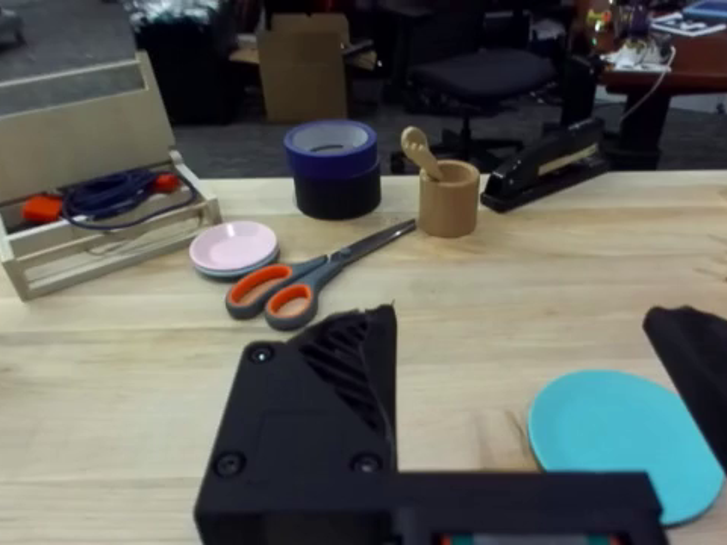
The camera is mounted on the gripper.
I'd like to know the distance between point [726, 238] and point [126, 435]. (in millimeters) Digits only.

551

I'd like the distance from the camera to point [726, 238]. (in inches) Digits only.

20.5

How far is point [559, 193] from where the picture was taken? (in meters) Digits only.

0.614

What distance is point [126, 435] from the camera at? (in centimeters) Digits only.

36.8

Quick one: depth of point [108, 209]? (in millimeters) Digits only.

543

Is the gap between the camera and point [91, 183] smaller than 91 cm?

yes

